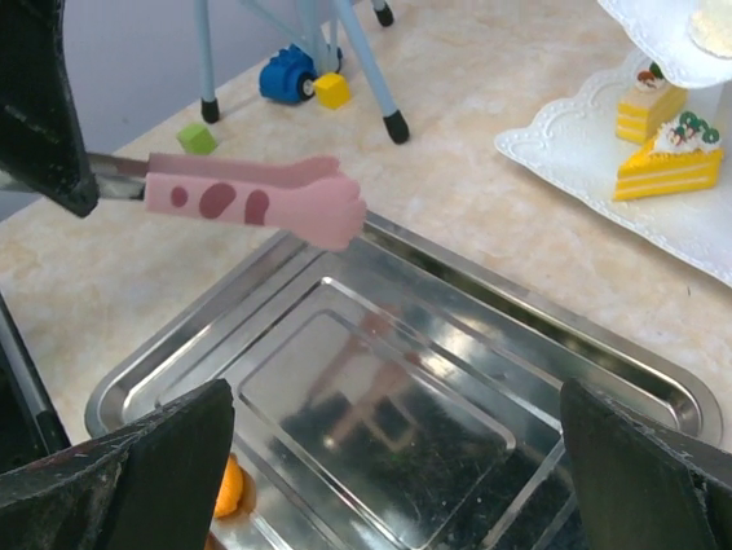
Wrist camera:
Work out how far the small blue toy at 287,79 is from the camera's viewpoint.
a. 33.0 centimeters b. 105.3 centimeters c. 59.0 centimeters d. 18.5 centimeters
c
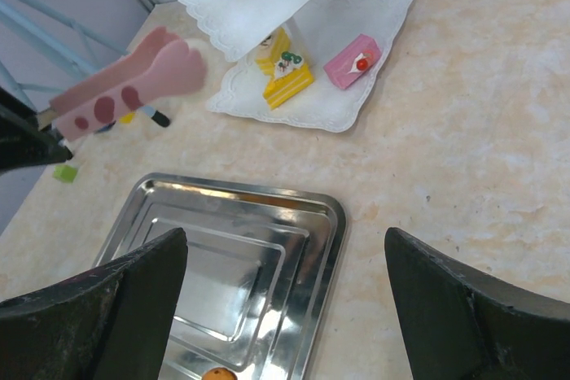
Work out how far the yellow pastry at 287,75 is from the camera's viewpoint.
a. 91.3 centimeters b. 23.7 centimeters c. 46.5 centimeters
c
